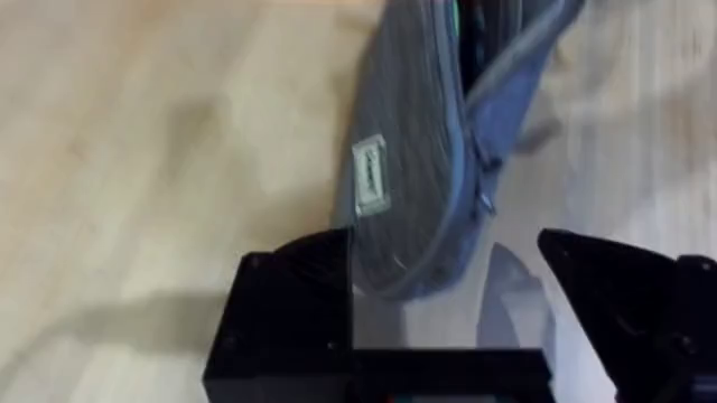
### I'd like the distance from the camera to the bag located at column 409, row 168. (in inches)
I'd say 7.1 inches.

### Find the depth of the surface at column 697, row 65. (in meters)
It's about 0.340 meters away.

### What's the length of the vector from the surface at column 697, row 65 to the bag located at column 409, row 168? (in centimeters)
I'd say 32.3 centimeters.

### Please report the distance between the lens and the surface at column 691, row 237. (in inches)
About 11.1 inches.

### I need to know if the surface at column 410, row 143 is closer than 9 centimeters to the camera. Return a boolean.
False

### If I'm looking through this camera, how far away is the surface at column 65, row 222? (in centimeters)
I'd say 20.5 centimeters.

